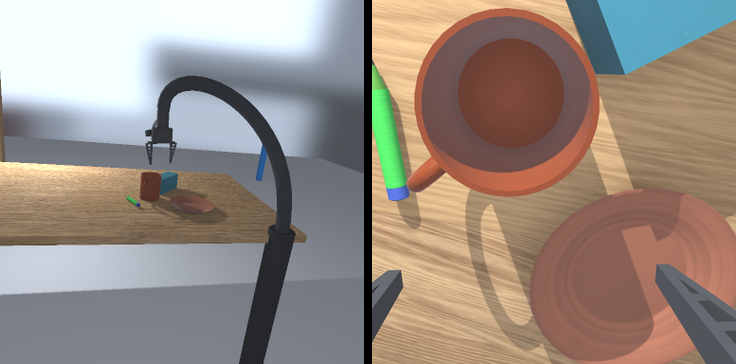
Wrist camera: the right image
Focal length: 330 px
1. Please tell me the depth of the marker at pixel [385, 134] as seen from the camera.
8.9 inches
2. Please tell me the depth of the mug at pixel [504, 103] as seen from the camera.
9.4 inches
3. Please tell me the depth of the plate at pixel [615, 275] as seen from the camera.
11.6 inches
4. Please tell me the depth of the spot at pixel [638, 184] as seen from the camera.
10.8 inches
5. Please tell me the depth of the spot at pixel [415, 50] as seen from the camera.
8.8 inches
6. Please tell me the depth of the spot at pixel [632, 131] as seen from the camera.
10.2 inches
